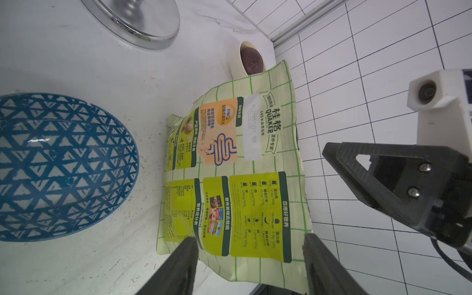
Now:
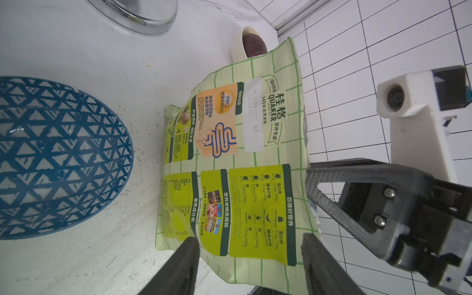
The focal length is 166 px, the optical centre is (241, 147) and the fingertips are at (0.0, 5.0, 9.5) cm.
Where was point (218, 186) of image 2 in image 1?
[220, 192]
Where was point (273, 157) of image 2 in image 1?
[270, 165]
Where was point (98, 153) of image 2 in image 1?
[105, 161]
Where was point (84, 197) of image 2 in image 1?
[92, 203]
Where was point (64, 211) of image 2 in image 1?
[74, 216]
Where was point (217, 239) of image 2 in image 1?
[219, 241]
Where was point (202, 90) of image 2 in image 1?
[205, 102]
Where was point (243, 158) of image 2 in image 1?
[242, 166]
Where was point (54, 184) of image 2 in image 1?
[64, 191]
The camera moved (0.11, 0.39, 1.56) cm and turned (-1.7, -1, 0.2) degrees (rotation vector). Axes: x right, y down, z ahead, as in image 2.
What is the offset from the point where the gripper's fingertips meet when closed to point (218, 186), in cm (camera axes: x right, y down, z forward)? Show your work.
Match in image 1: (220, 192)
Lens distortion: small
With the camera's turn undone = (220, 192) rotated by (1.7, 1, -0.2) degrees = (223, 187)
Parallax in x = 223 - 218 = 5 px, too small to triangulate
Depth by eye ≈ 15.9 cm
Right of the camera ≈ -2.2 cm
Down from the camera ≈ 3.5 cm
Offset = (right, down, depth) - fingertips = (-2.2, 3.5, 15.9) - (0.0, 5.0, 9.5) = (-2.2, -1.5, 6.4) cm
Would the fingertips close on that exact spot? no
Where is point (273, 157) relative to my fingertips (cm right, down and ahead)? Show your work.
Match in image 1: (270, 165)
Lens distortion: small
With the camera's turn undone = (270, 165) rotated by (1.7, 1, -0.2) degrees = (273, 160)
Parallax in y = 160 - 157 = 3 px, too small to triangulate
Depth by eye ≈ 14.1 cm
Right of the camera = (x - centre x) · depth / focal length = (273 - 241) · 14.1 / 166 = 2.7 cm
Down from the camera = (y - centre y) · depth / focal length = (157 - 147) · 14.1 / 166 = 0.8 cm
Offset = (right, down, depth) - fingertips = (2.7, 0.8, 14.1) - (0.0, 5.0, 9.5) = (2.7, -4.2, 4.6) cm
Would the fingertips close on that exact spot? no
